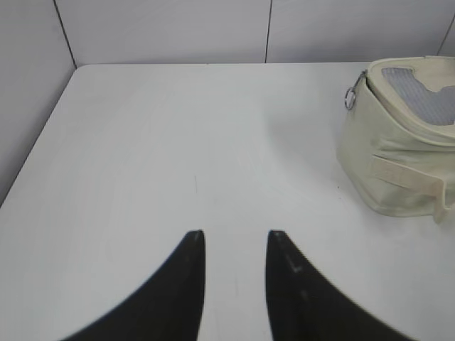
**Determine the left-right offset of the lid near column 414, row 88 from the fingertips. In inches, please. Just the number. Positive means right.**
7.9

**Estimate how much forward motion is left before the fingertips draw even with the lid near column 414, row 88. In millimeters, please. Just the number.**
293

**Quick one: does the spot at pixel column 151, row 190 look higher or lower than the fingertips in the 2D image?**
higher

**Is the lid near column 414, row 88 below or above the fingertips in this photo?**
above

